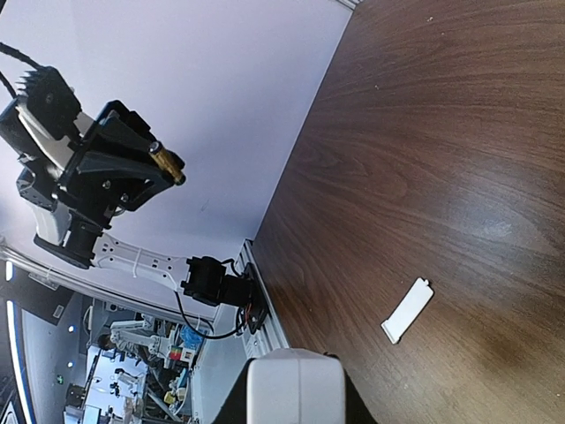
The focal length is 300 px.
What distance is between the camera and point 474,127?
237mm

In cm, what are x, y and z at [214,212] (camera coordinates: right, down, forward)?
(-18.6, 0.6, 76.4)

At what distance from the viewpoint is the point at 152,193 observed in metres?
0.21

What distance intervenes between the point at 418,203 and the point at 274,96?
534mm

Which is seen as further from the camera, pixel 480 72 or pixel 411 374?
pixel 480 72

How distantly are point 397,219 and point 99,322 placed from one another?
966 millimetres

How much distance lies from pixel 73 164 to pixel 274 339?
0.40 m

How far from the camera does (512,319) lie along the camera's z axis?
0.510 ft

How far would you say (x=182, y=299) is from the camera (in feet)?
2.62

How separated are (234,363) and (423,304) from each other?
19.34 inches

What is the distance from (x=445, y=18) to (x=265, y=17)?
1.623 ft

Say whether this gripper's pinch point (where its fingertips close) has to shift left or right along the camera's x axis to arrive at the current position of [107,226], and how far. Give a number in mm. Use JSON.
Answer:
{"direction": "left", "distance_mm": 162}

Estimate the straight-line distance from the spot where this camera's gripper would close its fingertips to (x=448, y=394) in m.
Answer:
0.17

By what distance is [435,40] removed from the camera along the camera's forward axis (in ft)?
1.05

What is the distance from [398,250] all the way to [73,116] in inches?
12.49

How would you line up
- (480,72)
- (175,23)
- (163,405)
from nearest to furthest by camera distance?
(480,72), (175,23), (163,405)

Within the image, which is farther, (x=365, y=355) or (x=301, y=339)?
(x=301, y=339)

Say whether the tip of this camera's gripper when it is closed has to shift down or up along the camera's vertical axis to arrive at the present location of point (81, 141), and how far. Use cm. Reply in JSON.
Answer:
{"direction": "up", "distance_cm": 11.0}

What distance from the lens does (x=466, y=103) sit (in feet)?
0.83

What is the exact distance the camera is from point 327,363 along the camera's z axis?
69mm

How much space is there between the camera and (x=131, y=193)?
0.730ft

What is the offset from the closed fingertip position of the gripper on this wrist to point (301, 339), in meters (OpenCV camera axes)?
(0.019, 0.128, 0.304)

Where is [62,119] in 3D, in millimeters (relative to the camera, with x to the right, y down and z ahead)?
(-166, -67, 171)

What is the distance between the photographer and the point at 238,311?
666mm

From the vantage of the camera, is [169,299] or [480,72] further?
[169,299]

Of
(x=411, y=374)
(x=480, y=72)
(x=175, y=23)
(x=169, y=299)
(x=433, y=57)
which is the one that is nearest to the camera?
(x=411, y=374)

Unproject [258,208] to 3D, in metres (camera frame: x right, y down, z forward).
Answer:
(-0.075, -0.004, 0.785)
